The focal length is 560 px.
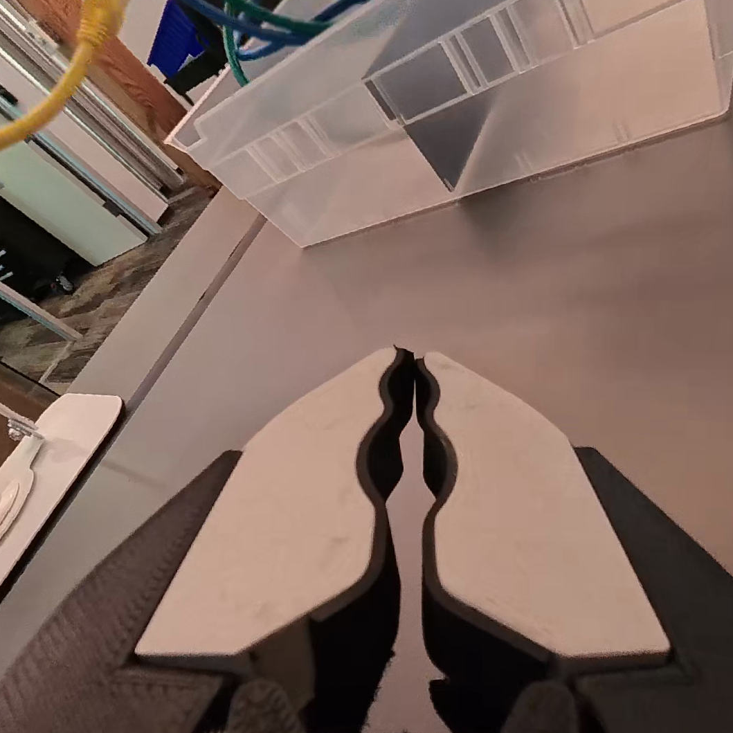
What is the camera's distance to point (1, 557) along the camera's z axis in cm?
38.8

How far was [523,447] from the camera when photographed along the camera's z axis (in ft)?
0.304

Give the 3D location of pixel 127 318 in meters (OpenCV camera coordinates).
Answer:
(-0.229, -0.045, 0.573)

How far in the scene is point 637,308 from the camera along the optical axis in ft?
0.602

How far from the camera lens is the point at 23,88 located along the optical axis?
12.161 feet

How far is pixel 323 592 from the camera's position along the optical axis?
0.071 m

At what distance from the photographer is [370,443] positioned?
3.79 inches

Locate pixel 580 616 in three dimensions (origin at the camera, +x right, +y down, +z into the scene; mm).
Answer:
(26, 31, 65)

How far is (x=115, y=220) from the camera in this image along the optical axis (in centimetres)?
421.1

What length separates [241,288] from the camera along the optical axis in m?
0.425

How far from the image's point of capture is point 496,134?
257 millimetres

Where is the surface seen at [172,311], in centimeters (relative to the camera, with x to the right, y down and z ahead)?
(-16.1, -4.5, 49.4)

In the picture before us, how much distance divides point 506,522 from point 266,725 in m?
0.040

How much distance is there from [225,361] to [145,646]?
306 mm
